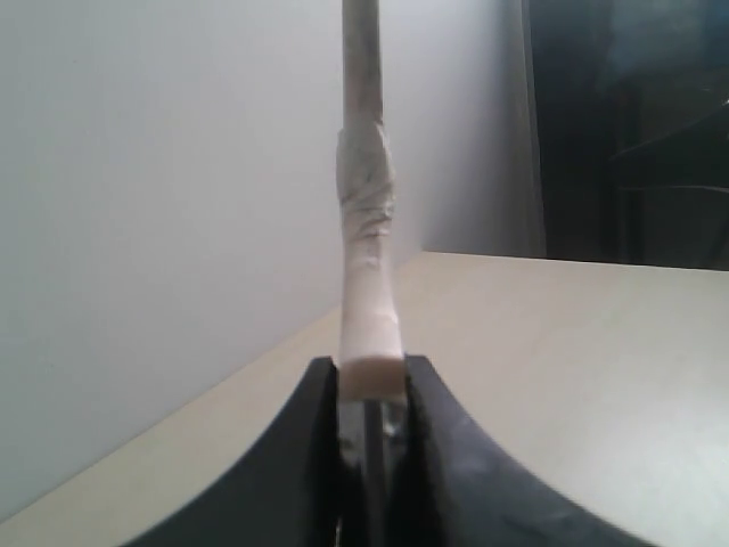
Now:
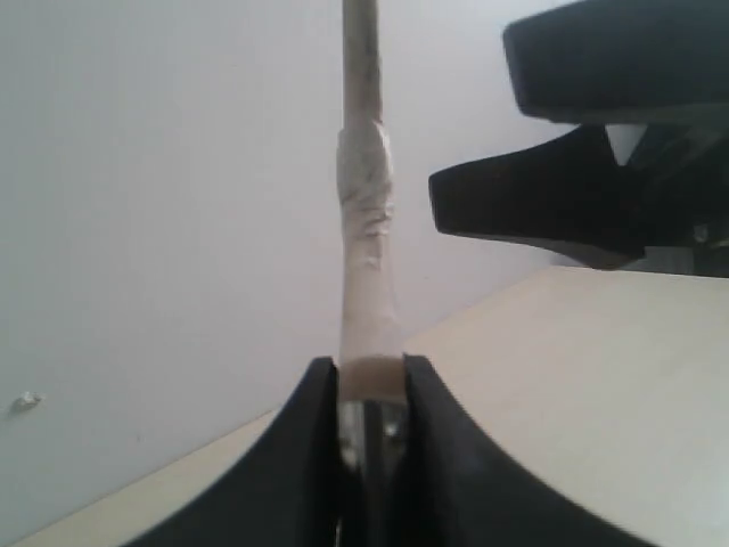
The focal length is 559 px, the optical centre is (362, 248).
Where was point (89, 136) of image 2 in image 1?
out of view
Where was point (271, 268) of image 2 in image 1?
[129, 282]
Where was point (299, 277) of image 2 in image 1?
[162, 289]
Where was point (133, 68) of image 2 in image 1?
out of view
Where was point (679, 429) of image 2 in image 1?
[531, 416]
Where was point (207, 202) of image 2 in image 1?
[46, 217]
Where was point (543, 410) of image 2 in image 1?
hidden
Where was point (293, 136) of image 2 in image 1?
[146, 137]
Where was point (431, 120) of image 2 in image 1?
[297, 115]
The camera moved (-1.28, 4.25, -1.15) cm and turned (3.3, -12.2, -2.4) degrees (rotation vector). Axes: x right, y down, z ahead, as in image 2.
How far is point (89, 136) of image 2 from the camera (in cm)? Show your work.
Match in image 1: out of view, so can't triangulate
Estimated depth ~ 52.9 cm
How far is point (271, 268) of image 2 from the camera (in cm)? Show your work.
Match in image 1: (129, 282)
Lens distortion: small
Without the rotation = (129, 282) rotated by (-3.3, 12.2, 2.4) degrees = (257, 305)
Parallax in y = 305 - 268 = 37 px
Pixels from centre = 305 - 248 = 57 px
Depth = (focal length * move down - pixels from centre * move ahead) / parallax = (559 * 4.25 - 57 * (-1.15)) / 37 = (2375.75 - (-65.55)) / 37 = 2441.3 / 37 = 66.0 cm
